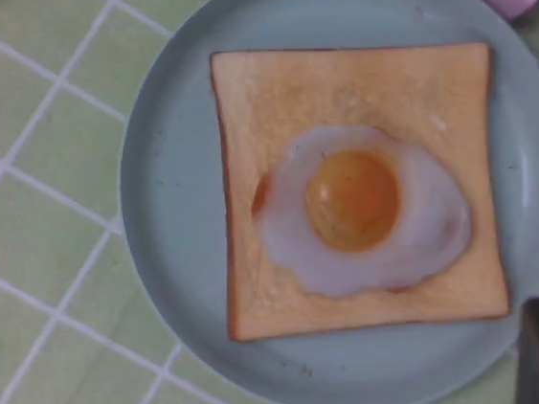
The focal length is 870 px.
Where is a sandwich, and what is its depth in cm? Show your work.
Pixel: (353, 124)
Opposite edges: (351, 50), (369, 325)
Span in the image = √((369 - 351)² + (325 - 50)²) = 276 px
Real span ≈ 10.9 cm
Depth = focal length × real span / span in the image = 870 × 10.9 / 276 = 34.4 cm
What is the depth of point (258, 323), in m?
0.332
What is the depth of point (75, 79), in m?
0.345
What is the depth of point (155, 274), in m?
0.336
